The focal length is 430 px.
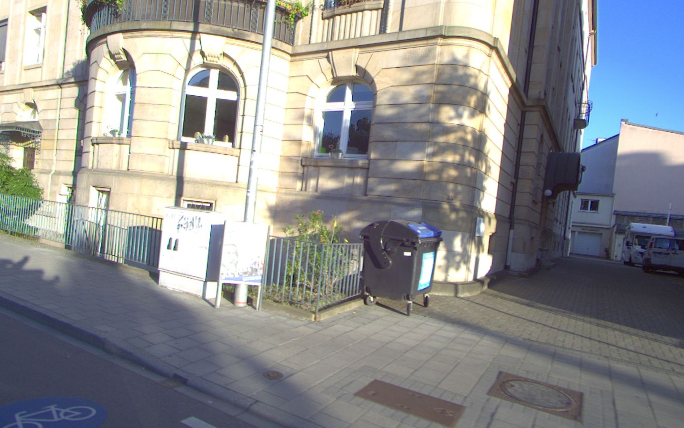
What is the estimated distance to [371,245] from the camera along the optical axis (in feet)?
23.6

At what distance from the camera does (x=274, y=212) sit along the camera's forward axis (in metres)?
11.2

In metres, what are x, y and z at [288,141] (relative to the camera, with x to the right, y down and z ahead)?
(-1.39, -1.80, 11.25)

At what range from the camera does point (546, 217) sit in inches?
732

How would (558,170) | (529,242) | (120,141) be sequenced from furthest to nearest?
(558,170) → (529,242) → (120,141)

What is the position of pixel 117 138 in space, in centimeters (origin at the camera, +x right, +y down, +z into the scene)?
(-590, -191, 1125)

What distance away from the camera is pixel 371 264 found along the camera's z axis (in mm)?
7213

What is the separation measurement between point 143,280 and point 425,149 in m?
6.20

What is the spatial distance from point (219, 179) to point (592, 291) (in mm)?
10309

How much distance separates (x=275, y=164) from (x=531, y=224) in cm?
850

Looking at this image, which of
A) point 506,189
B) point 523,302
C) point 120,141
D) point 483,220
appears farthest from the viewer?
point 506,189

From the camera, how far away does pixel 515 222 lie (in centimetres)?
1348

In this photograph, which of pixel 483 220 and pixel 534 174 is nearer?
pixel 483 220

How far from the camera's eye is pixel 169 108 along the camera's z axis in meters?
10.5

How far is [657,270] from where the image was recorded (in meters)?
22.6

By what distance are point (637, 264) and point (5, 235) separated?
33.3m

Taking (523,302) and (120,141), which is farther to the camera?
(120,141)

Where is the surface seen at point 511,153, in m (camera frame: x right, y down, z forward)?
(4.89, -1.66, 12.80)

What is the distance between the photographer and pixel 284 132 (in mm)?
11294

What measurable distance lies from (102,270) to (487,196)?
863 centimetres

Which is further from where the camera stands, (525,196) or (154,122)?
(525,196)

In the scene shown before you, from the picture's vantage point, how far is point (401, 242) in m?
6.94

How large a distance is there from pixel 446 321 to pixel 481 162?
4320 mm
